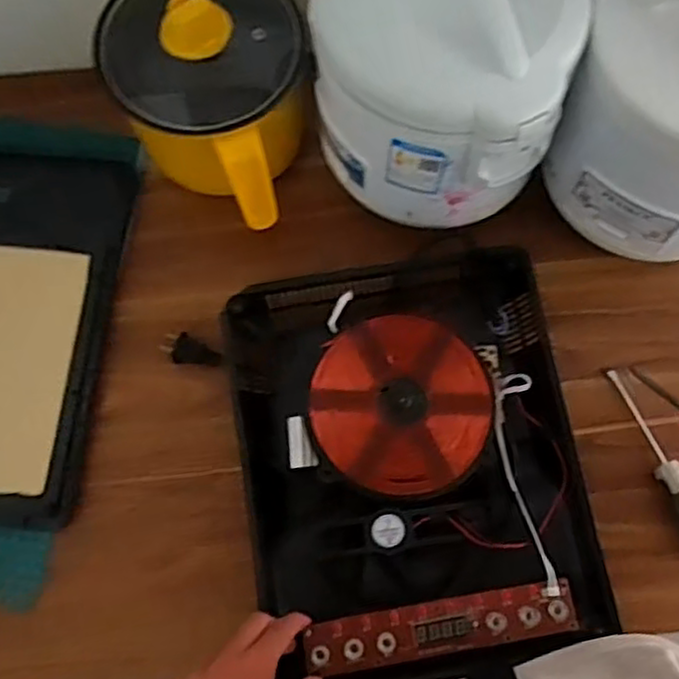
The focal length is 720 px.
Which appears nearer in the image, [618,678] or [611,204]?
[618,678]

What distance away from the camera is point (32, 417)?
2.087 feet

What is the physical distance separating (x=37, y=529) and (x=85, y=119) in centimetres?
42.3

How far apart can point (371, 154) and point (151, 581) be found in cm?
39.9

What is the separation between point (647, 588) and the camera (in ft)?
1.94

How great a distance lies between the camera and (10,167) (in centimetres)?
72.8

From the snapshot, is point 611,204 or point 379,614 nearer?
point 379,614

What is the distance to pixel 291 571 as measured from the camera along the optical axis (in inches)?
23.67

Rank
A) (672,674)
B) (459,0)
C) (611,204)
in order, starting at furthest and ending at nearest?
(611,204), (459,0), (672,674)

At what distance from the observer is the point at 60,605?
603mm

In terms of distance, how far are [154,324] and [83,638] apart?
27.3 centimetres

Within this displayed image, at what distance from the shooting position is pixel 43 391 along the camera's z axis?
0.64 m

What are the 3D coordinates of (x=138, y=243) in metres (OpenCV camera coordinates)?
(-0.188, -0.090, 0.694)

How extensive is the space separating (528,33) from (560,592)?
0.41m

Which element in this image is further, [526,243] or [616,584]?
[526,243]

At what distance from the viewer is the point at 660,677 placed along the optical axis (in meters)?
0.43

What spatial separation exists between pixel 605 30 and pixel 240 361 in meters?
0.39

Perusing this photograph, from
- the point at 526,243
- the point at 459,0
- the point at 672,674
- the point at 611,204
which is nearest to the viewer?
the point at 672,674

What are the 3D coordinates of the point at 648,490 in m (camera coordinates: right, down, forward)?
(0.270, 0.132, 0.603)

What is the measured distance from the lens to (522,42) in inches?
19.65

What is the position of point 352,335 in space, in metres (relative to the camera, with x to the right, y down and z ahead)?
(0.011, -0.003, 0.599)

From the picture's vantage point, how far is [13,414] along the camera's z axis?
63.5cm

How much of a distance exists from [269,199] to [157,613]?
0.37 m
